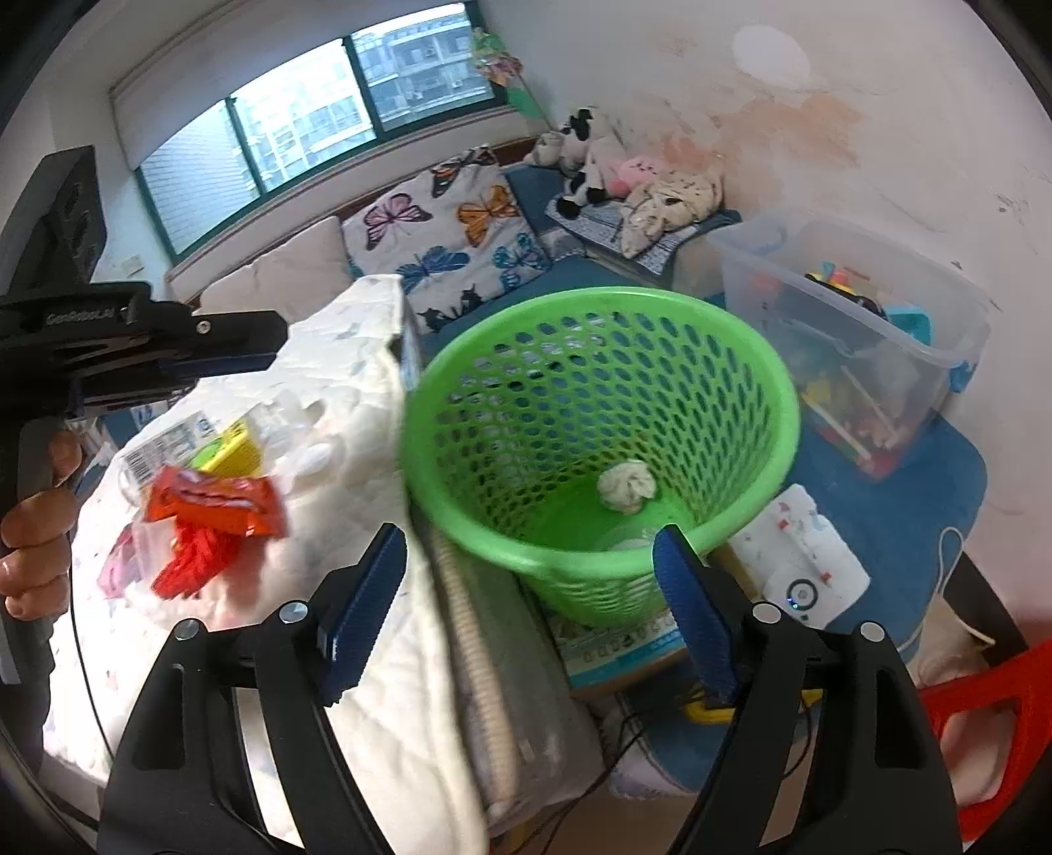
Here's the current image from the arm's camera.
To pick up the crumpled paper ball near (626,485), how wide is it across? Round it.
7 cm
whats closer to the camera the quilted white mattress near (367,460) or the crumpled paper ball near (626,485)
the quilted white mattress
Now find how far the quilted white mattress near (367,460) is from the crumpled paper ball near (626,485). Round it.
28 cm
